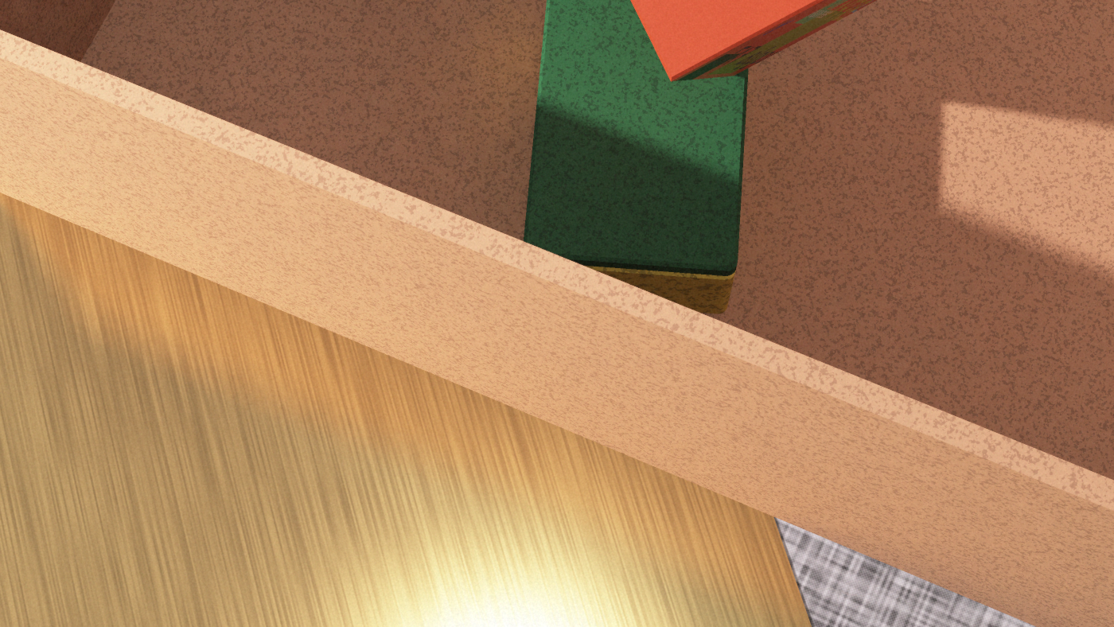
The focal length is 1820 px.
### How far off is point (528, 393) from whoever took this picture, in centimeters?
approximately 49.2cm

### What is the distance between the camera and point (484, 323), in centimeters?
approximately 44.9cm

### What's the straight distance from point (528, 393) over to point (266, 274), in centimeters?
approximately 7.8cm

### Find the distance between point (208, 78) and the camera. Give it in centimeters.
approximately 54.4cm

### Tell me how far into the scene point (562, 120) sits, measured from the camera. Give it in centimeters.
approximately 49.6cm

